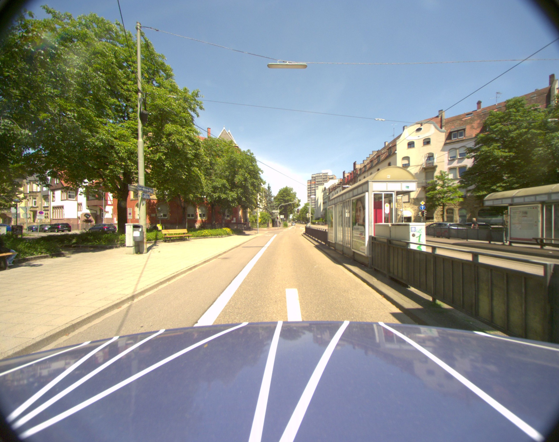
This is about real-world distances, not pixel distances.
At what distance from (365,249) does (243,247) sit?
364 inches

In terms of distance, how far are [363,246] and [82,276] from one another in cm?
820

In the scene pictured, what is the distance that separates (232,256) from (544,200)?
13.7m

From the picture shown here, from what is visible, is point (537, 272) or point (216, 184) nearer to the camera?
point (537, 272)

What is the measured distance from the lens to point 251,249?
12.1 meters

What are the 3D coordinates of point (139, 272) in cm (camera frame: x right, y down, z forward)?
(-453, 156, 628)

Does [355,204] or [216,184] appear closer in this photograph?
[355,204]

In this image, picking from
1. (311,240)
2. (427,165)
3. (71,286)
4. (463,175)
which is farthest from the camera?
(427,165)

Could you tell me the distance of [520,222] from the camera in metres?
10.0

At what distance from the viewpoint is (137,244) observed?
342 inches

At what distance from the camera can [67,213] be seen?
4069cm

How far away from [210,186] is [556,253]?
23142 mm

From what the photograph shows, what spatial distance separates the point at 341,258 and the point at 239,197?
17317 mm

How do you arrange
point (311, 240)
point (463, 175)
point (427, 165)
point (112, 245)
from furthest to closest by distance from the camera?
point (427, 165), point (463, 175), point (311, 240), point (112, 245)

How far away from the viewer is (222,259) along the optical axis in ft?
30.4

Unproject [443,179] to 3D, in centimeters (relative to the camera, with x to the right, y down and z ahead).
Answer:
(2664, -705, 3202)

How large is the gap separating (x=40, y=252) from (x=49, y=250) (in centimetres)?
25

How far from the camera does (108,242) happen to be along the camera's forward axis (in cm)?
1057

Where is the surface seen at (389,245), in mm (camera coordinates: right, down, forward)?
(2582, 533, 4652)

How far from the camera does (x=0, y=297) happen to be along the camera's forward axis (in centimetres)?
405

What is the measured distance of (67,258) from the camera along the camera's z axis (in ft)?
25.6

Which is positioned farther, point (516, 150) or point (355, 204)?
point (516, 150)

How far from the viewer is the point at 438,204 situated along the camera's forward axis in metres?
31.1
